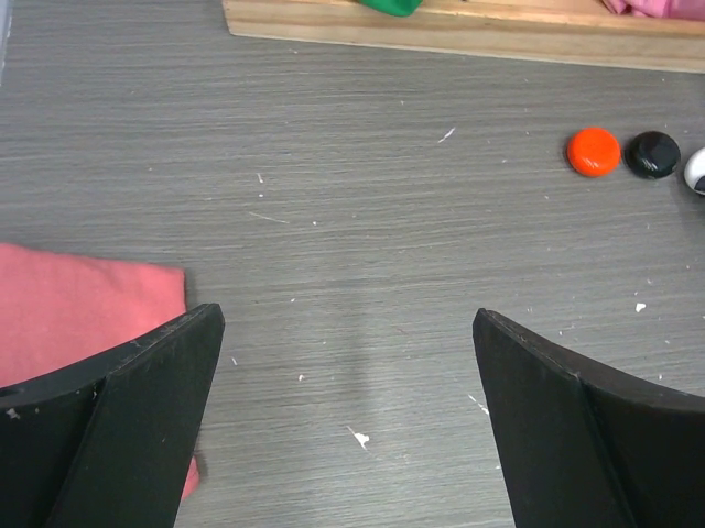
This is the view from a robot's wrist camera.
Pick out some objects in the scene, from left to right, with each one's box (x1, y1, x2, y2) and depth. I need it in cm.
- pink cloth: [0, 243, 185, 387]; 32.4 cm
- wooden tray: [223, 0, 705, 72]; 41.4 cm
- orange button: [567, 128, 621, 177]; 40.8 cm
- black button: [625, 131, 681, 179]; 41.2 cm

